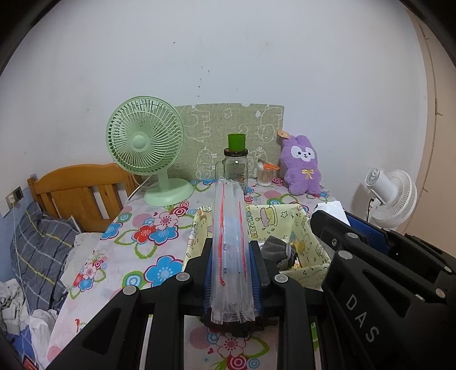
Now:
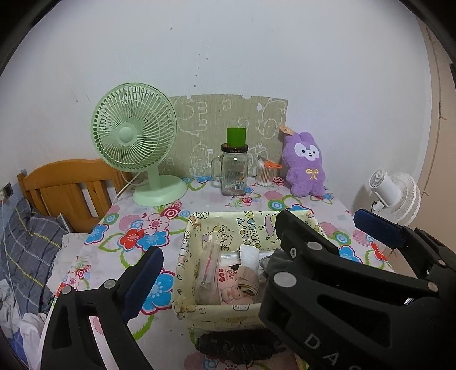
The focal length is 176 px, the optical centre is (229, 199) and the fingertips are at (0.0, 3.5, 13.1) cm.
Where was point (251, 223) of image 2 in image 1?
[249, 215]
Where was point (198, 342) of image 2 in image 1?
[204, 315]
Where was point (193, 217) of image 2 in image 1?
[199, 211]
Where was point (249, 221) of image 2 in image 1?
[247, 214]
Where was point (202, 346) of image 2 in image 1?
[206, 318]
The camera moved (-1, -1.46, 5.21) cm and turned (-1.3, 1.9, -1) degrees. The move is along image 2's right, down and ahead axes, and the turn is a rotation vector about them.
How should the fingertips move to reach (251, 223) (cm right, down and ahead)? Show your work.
Same point in image 1: (249, 215)
Lens distortion: small
With the camera's turn undone = (249, 215) rotated by (1.3, -1.9, 1) degrees = (243, 211)
Shift in y = 211 − 223 = -12 px
Pixels from centre = 211 − 199 = 12 px
Depth = (focal length × move down − pixels from centre × move ahead) / shift = (176 × (-1.46) − 12 × 5.21) / (-12) = (-256.96 − 62.52) / (-12) = -319.48 / (-12) = 26.6 cm
Right of the camera = (x − centre x) × depth / focal length = (251 − 229) × 26.6 / 176 = 3.3 cm
Down from the camera = (y − centre y) × depth / focal length = (223 − 199) × 26.6 / 176 = 3.6 cm
From the fingertips = (right, down, depth) − fingertips = (3.3, 3.6, 26.6) − (0.0, 3.5, 13.1) = (3.3, 0.1, 13.5) cm
Between the fingers? no
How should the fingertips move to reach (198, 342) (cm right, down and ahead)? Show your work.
Same point in image 1: (204, 315)
Lens distortion: too large to triangulate
Depth by eye ≈ 15.5 cm
Right of the camera ≈ -3.8 cm
Down from the camera ≈ 17.1 cm
From the fingertips = (right, down, depth) − fingertips = (-3.8, 17.1, 15.5) − (0.0, 3.5, 13.1) = (-3.8, 13.6, 2.4) cm
Between the fingers? no
